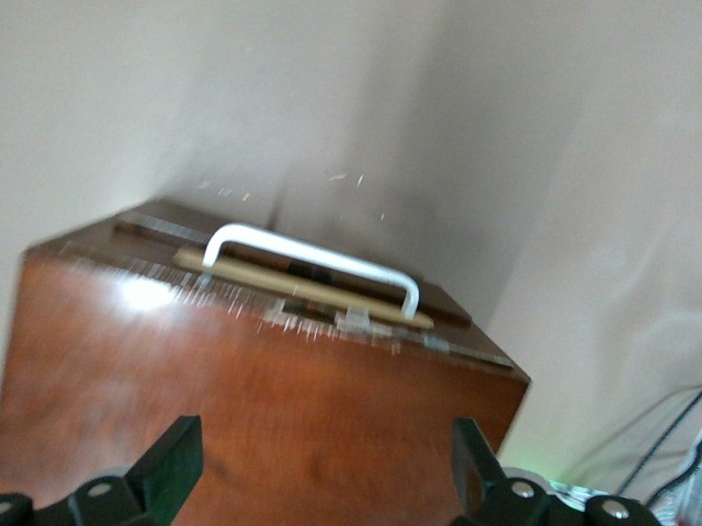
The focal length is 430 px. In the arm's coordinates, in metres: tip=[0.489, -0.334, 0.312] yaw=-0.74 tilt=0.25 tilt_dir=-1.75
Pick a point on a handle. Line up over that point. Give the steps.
Handle: at (314, 261)
Going straight down, the gripper lands at: (311, 290)
Offset right in the picture ~ 0.004 m
Offset up in the picture ~ 0.018 m
Picture right, in the arm's axes = (cos(yaw), sin(yaw)) = (cos(-0.74), sin(-0.74)) = (0.738, -0.674)
Picture up, in the arm's axes = (-sin(yaw), cos(yaw)) = (0.674, 0.738)
Move = offset right * picture right + offset up * picture up = 0.004 * (0.738, -0.674) + 0.018 * (0.674, 0.738) = (0.015, 0.011) m
Goal = tip + move = (0.489, -0.334) + (0.015, 0.011) = (0.504, -0.323) m
Distance to move = sqrt(0.015**2 + 0.011**2) = 0.019 m
Lined up before moving (within 0.02 m)? 0.019 < 0.02, so yes
